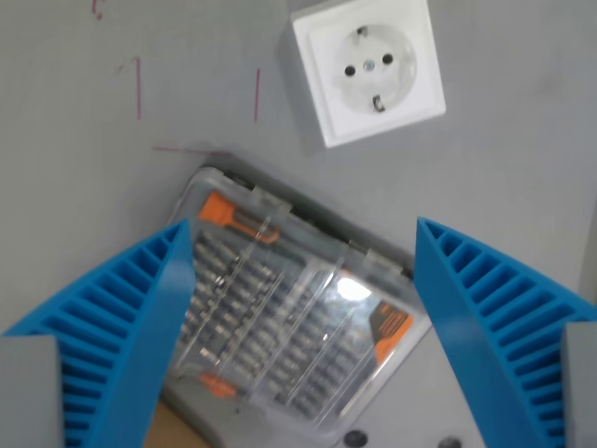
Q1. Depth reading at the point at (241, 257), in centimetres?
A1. 33.7 cm.

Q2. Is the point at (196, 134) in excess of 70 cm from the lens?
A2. No.

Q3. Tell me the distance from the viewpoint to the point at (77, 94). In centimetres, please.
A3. 31.7 cm.

